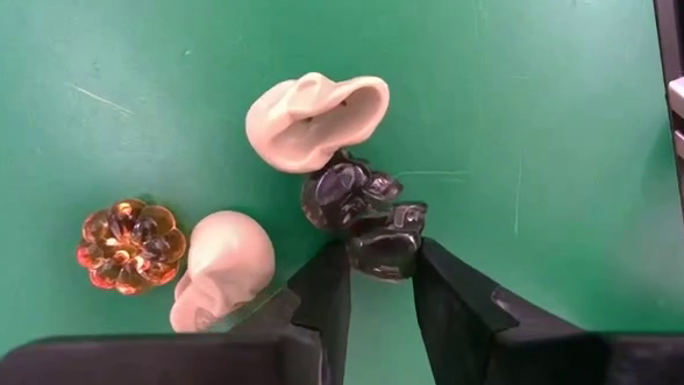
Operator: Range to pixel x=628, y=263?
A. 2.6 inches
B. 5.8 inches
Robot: B
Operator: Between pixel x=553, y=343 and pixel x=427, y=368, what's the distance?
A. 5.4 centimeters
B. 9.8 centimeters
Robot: B
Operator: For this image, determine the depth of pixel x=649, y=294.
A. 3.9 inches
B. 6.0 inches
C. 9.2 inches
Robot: B
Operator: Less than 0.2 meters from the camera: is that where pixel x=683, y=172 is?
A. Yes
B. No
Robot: A
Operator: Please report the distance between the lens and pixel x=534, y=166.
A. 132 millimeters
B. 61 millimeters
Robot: A
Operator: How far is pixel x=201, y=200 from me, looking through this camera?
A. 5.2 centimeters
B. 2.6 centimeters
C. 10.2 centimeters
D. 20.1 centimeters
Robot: C
